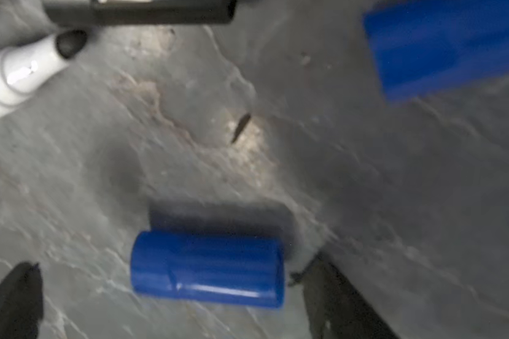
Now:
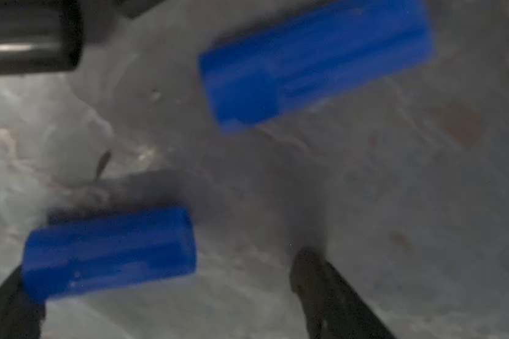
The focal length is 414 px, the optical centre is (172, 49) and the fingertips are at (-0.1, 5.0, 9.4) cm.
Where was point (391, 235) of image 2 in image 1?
out of view
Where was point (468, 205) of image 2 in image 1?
out of view
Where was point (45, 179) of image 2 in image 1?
[183, 135]
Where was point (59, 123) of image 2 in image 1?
[203, 81]
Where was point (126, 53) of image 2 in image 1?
[279, 12]
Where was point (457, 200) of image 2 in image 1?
out of view
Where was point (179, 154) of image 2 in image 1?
[324, 125]
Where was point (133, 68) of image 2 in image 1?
[283, 29]
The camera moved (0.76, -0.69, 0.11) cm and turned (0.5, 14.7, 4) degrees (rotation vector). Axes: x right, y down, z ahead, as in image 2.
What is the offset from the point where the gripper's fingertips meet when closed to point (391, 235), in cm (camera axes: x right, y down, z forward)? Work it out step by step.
Match in image 1: out of view, so can't triangulate
Depth: about 9.0 cm
Right of the camera: about 4.7 cm
Down from the camera: about 3.8 cm
From the fingertips = (right, down, depth) - fingertips = (4.7, 3.8, 9.0) - (-0.1, 5.0, 9.4) = (4.8, -1.2, -0.4) cm
Between the fingers? maybe
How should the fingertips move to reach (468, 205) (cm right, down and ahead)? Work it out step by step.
Match in image 1: out of view, so can't triangulate
Depth: about 8.6 cm
Right of the camera: about 6.1 cm
Down from the camera: about 3.0 cm
From the fingertips = (right, down, depth) - fingertips = (6.1, 3.0, 8.6) - (-0.1, 5.0, 9.4) = (6.2, -2.0, -0.8) cm
Between the fingers? no
